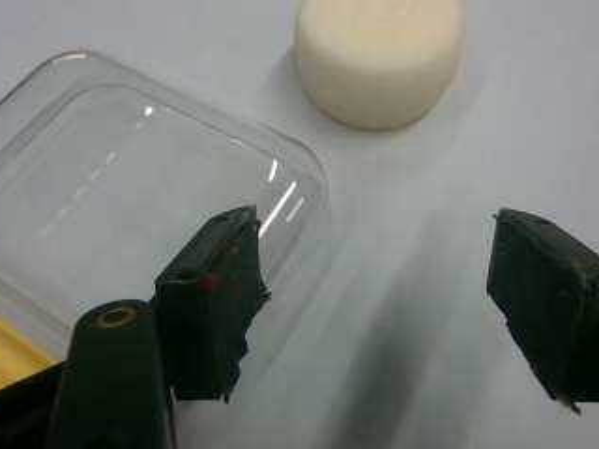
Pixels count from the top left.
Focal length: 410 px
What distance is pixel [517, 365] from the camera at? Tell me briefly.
It's about 127 mm away.

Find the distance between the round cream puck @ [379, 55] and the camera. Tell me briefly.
Looks like 137 mm.

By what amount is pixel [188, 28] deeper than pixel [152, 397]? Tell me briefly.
Around 151 mm, I think.

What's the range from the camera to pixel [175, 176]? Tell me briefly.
It's roughly 171 mm from the lens.

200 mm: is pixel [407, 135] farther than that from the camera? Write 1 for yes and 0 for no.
0

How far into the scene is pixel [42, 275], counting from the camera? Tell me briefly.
The depth is 161 mm.

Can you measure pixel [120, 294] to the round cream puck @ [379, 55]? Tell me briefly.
Around 125 mm.

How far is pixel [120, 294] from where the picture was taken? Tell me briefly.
About 154 mm from the camera.

